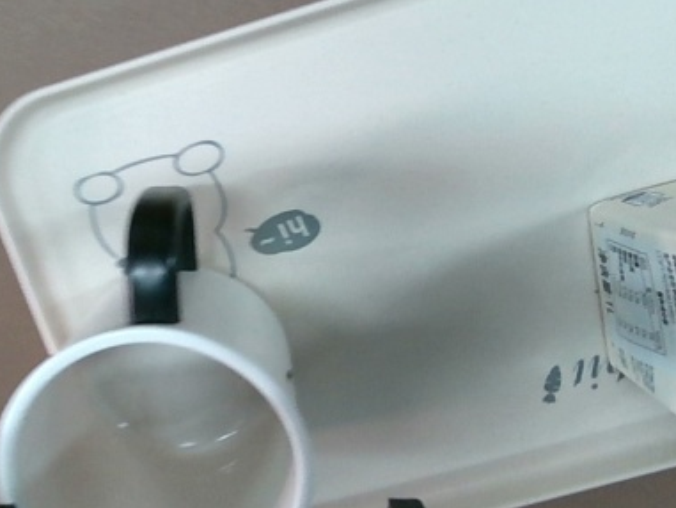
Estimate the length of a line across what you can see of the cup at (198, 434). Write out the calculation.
Real size ≈ 8.9 cm
Endpoints: (64, 347), (308, 506)
Size in pixels = sqrt((308 - 64)^2 + (506 - 347)^2) = 291 px
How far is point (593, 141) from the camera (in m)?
0.27
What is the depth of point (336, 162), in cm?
26.8
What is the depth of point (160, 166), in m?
0.27
